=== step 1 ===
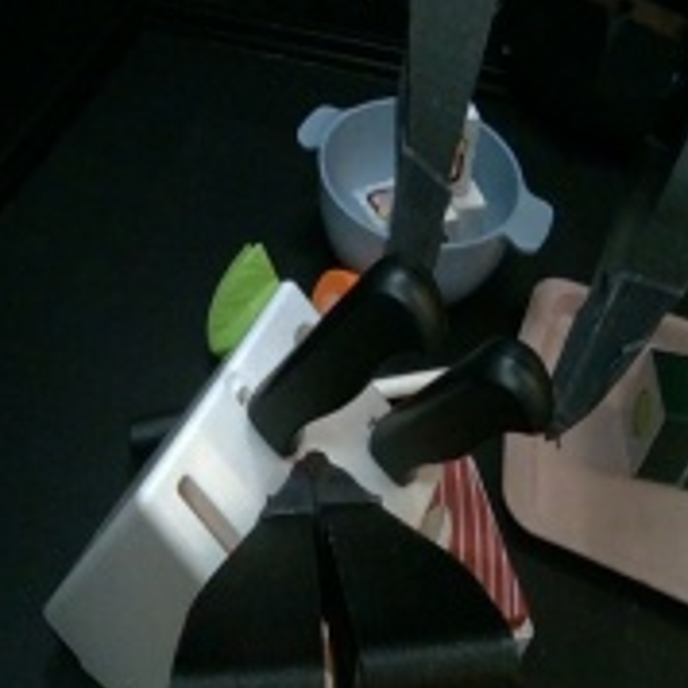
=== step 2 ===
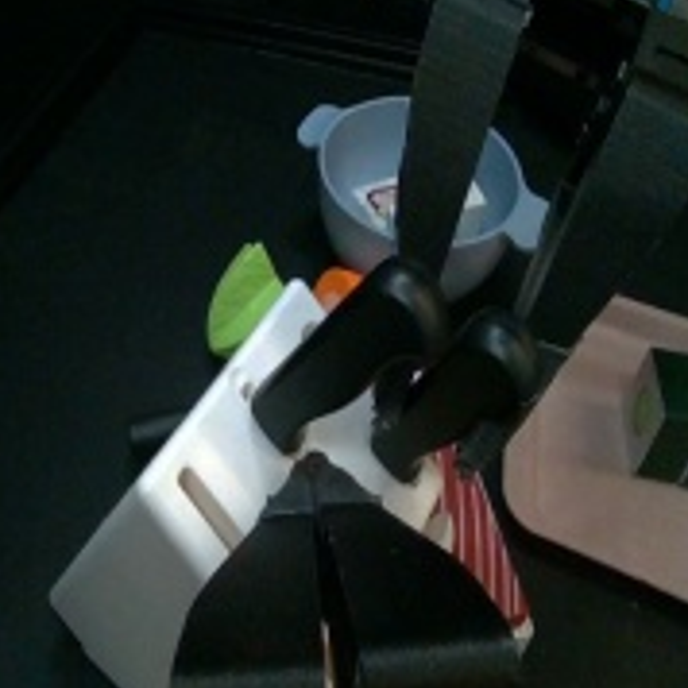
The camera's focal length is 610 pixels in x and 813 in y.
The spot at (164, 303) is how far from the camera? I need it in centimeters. 35.8 centimeters
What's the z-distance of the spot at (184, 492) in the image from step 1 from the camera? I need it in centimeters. 13.8 centimeters
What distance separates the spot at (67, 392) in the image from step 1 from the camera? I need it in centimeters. 31.8 centimeters
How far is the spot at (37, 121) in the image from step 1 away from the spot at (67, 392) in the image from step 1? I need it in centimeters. 18.5 centimeters
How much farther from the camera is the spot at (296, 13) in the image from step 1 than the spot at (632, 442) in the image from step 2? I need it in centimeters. 27.0 centimeters
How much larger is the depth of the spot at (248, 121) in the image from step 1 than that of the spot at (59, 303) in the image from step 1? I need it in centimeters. 12.0 centimeters
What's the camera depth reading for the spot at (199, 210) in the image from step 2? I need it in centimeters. 40.8 centimeters
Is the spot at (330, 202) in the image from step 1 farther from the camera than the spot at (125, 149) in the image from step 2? no
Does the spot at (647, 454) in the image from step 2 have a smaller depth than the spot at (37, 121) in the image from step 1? yes
